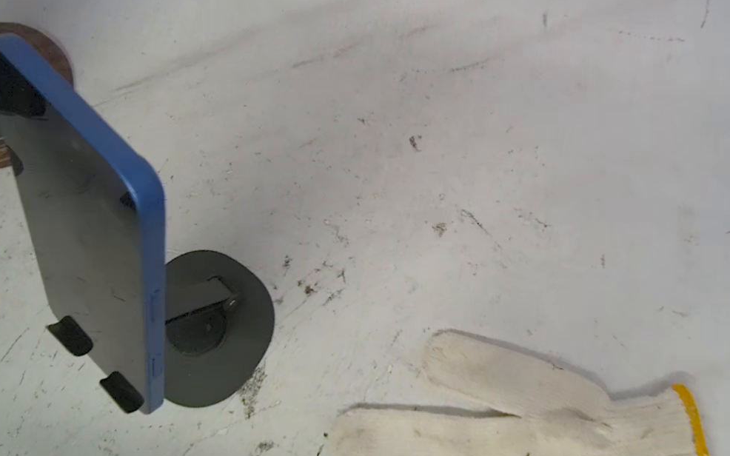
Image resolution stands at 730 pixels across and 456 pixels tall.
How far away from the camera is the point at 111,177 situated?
0.15 meters

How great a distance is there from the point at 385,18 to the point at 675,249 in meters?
0.24

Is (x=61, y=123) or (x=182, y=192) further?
(x=182, y=192)

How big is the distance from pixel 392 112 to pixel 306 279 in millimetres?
115

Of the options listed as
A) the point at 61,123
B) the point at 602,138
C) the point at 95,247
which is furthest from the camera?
the point at 602,138

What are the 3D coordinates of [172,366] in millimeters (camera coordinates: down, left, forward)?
(77, 109, 310)

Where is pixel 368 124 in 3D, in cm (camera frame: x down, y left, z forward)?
(-6.1, -0.5, 33.4)

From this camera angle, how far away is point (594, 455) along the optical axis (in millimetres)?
249

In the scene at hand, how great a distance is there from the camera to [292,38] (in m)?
0.36

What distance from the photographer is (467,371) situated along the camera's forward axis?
0.904ft

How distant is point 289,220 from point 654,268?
228 millimetres

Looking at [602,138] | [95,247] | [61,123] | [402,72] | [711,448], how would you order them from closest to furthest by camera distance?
[61,123] < [95,247] < [711,448] < [602,138] < [402,72]

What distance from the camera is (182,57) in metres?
0.37

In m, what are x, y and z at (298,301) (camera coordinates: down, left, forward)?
(0.042, 0.037, 0.310)

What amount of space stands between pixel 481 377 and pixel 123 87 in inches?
11.42

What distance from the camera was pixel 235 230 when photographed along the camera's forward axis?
1.079ft

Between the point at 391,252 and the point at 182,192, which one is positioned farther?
the point at 182,192

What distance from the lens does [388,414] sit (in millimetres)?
278

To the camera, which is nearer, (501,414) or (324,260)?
(501,414)

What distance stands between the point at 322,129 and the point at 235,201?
69mm

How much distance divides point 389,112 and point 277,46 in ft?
0.29

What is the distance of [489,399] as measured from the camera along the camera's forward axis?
10.52 inches

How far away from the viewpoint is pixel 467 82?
1.086 ft
